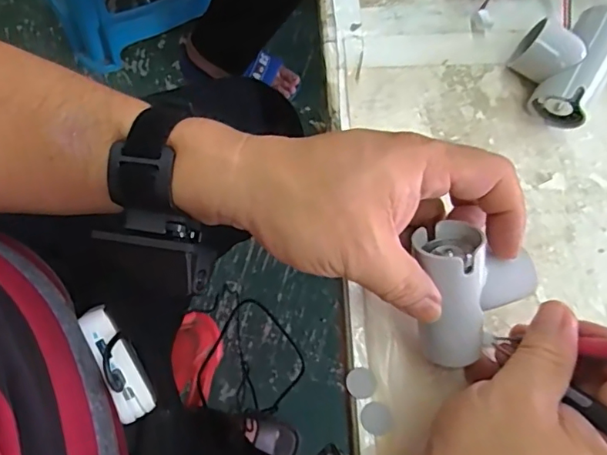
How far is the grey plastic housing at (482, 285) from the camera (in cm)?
28.4
